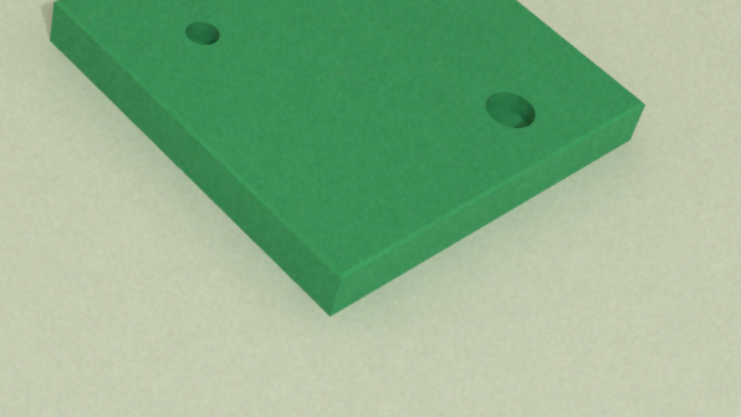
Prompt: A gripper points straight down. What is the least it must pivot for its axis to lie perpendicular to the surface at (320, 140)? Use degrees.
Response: roughly 0°

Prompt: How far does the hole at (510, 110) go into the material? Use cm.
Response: roughly 0.3 cm

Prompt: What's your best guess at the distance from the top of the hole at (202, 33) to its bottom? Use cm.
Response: roughly 0.4 cm

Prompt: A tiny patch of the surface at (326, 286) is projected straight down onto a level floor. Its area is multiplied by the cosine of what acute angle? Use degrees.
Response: roughly 90°

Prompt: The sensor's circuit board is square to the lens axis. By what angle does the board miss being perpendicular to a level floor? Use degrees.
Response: roughly 45°

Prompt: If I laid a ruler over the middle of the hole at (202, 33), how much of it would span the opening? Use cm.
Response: roughly 0.5 cm

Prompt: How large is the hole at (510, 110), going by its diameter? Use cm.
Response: roughly 0.8 cm

